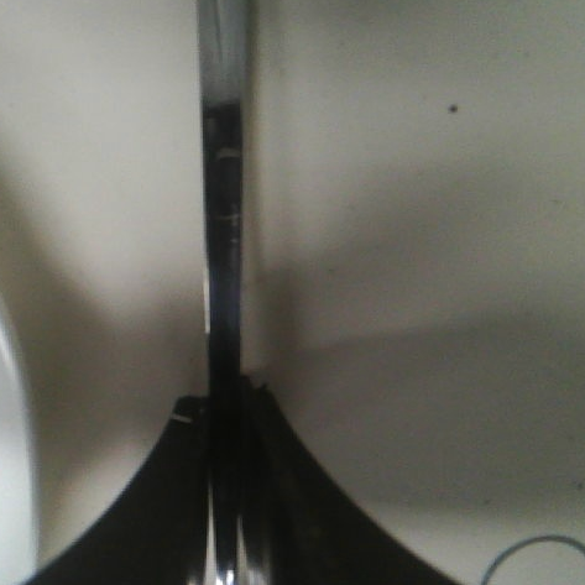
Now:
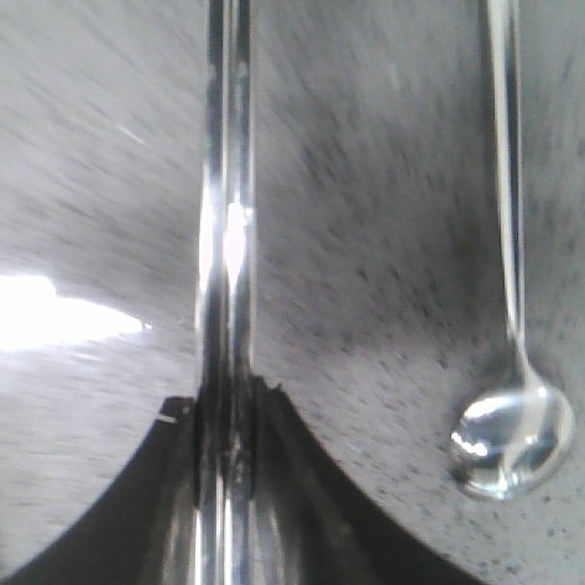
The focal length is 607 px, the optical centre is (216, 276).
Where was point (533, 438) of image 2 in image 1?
out of view
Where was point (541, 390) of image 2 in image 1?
out of view
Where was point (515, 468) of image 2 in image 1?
out of view
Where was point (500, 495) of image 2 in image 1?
out of view
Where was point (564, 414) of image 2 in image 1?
out of view
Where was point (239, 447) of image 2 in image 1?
moved
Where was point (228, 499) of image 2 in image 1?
moved
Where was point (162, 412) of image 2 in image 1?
on the gripper
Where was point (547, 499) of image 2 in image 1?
out of view
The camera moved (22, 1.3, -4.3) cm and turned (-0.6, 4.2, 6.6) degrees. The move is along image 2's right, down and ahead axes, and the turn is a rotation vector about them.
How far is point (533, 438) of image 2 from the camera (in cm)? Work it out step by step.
In image 1: out of view, so can't triangulate
Estimated depth ≈ 18.6 cm
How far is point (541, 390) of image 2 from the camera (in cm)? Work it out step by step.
In image 1: out of view, so can't triangulate
Estimated depth ≈ 18.2 cm
